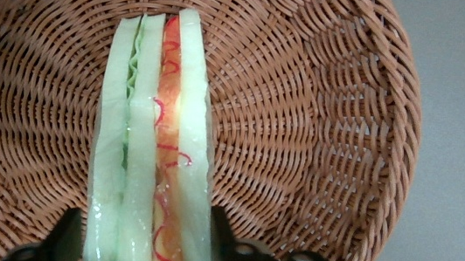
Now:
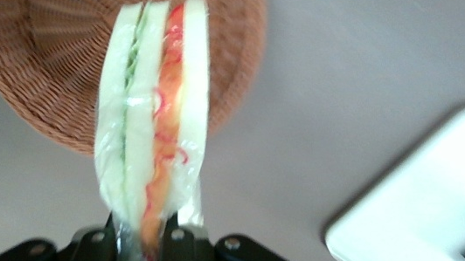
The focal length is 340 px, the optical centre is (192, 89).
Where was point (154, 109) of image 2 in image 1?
moved
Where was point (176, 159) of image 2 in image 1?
moved
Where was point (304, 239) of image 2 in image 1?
out of view
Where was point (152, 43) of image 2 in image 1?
moved
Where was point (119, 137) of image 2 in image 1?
moved
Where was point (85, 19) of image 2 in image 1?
[86, 117]
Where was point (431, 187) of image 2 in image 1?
out of view
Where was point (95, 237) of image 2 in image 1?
on the gripper
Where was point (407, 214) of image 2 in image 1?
out of view
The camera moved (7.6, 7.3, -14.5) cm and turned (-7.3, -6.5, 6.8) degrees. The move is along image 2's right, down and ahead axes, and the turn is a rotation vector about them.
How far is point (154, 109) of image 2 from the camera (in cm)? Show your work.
Match in image 1: it moved, so can't triangulate
Estimated depth: about 13.6 cm
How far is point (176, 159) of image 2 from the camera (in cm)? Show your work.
Match in image 1: it moved, so can't triangulate
Estimated depth: about 13.2 cm
